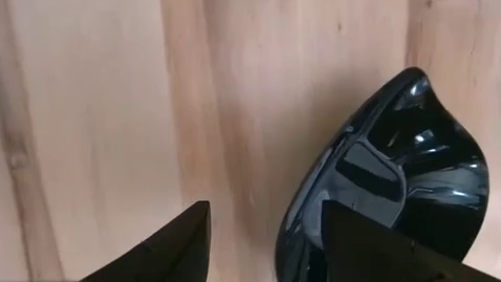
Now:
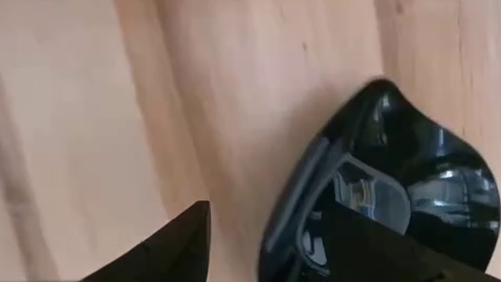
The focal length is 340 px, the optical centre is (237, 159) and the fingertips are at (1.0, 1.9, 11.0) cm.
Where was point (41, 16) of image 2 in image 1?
out of view
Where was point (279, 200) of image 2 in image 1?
[305, 177]
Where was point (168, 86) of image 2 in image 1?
[200, 45]
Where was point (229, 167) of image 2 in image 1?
[249, 137]
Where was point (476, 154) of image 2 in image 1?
[479, 151]
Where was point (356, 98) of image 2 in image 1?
[390, 84]
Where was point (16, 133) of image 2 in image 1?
[21, 70]
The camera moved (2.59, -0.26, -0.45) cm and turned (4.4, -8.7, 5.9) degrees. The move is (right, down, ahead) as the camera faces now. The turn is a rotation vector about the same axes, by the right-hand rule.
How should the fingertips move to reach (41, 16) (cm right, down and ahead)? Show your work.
In image 1: out of view, so can't triangulate
Estimated depth ≈ 11.0 cm
Right of the camera = (x - centre x) × depth / focal length = (41 - 237) × 11.0 / 340 = -6.3 cm
Down from the camera = (y - centre y) × depth / focal length = (16 - 159) × 11.0 / 340 = -4.6 cm
Offset = (right, down, depth) - fingertips = (-6.3, -4.6, 11.0) - (1.0, 1.9, 11.0) = (-7.3, -6.5, 0.0) cm
Between the fingers? no
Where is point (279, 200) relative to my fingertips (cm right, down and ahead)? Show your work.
In image 1: (305, 177)
Lens distortion: small
With the camera's turn undone = (305, 177) rotated by (-4.4, 8.7, -5.9) degrees = (364, 195)
Disparity in x = 364 - 279 = 85 px
Pixels from centre = 364 - 237 = 127 px
Depth = (focal length × move right - pixels from centre × move ahead) / disparity = (340 × 2.59 - 127 × (-0.45)) / 85 = (880.6 - (-57.15)) / 85 = 937.75 / 85 = 11.0 cm
Right of the camera = (x - centre x) × depth / focal length = (279 - 237) × 11.0 / 340 = 1.4 cm
Down from the camera = (y - centre y) × depth / focal length = (200 - 159) × 11.0 / 340 = 1.3 cm
Offset = (right, down, depth) - fingertips = (1.4, 1.3, 11.0) - (1.0, 1.9, 11.0) = (0.4, -0.6, 0.0) cm
Between the fingers? yes
